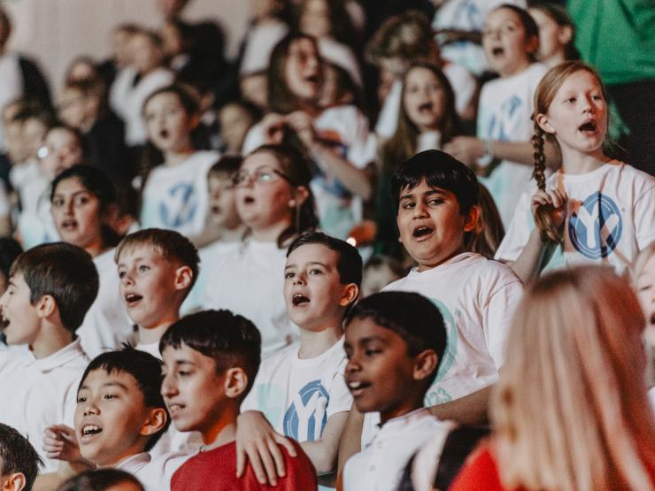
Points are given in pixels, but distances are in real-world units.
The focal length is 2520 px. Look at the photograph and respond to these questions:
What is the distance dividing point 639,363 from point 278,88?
820 centimetres

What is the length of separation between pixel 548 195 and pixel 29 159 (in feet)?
22.1

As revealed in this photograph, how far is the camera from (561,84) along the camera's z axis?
8.52 m

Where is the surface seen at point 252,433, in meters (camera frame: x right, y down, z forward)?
(-0.20, 0.50, 6.72)

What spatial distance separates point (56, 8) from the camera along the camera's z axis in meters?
19.5

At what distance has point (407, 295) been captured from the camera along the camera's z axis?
6.52 meters

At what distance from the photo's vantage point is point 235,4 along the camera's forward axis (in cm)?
1937

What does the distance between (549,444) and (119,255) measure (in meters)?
4.51

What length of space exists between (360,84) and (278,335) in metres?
4.49

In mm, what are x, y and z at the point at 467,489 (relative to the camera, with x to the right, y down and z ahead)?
(286, 499, 5137)

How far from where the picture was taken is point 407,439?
6.07 m

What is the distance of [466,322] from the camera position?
7.38 m

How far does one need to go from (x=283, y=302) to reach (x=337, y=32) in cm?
529

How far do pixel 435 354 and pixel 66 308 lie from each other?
10.2ft

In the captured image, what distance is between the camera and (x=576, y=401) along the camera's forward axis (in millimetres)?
4966

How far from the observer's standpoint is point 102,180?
1094 cm

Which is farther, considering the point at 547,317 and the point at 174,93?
the point at 174,93

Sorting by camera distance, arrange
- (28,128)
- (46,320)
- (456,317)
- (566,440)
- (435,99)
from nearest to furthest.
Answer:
(566,440)
(456,317)
(46,320)
(435,99)
(28,128)

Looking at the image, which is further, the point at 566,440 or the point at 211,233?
the point at 211,233

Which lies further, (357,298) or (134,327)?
(134,327)

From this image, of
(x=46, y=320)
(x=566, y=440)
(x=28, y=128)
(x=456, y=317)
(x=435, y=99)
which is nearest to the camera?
(x=566, y=440)

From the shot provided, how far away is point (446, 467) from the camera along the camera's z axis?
5676mm

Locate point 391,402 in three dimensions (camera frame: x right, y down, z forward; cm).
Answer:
(16, 39, 628)
